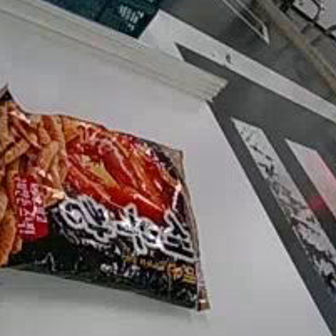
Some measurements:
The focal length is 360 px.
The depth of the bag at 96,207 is 28.9 cm.
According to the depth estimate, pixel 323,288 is 215.6 cm from the camera.
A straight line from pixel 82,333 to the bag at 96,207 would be 9.3 cm long.
